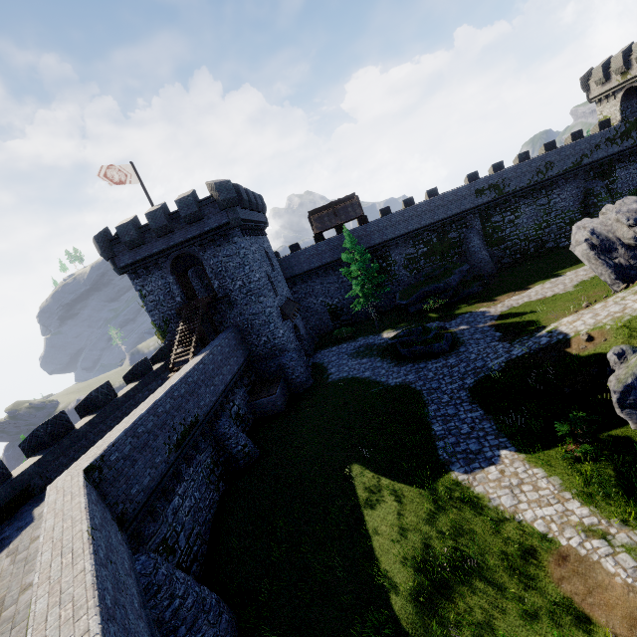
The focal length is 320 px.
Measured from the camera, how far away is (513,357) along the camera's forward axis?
672 inches

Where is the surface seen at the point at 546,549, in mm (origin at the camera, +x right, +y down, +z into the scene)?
(6824, 6914, 9516)

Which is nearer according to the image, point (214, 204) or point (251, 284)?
point (214, 204)

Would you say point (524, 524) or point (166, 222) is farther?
point (166, 222)

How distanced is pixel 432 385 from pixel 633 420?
29.1ft

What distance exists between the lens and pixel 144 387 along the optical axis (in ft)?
63.6

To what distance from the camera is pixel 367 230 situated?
36656mm

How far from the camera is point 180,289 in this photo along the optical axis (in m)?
25.8

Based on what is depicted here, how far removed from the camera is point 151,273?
25344 millimetres

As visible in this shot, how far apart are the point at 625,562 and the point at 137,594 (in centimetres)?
1243

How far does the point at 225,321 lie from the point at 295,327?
8.26m

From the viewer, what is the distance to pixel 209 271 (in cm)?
2486

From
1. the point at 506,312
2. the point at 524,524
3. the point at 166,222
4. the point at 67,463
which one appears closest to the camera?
the point at 524,524

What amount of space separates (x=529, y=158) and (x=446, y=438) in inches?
1514

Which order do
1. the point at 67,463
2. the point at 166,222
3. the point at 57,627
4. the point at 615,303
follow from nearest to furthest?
1. the point at 57,627
2. the point at 67,463
3. the point at 615,303
4. the point at 166,222

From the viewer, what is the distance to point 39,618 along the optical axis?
518cm

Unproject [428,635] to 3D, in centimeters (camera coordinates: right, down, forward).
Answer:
(329, 949, 953)

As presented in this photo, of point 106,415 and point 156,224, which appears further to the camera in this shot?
point 156,224

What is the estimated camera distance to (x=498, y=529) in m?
10.6

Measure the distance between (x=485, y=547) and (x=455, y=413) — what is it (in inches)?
254

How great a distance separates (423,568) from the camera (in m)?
10.7

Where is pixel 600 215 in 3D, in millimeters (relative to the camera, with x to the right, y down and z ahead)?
(16777, -6125, 18938)

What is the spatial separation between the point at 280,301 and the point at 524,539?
23.3 meters
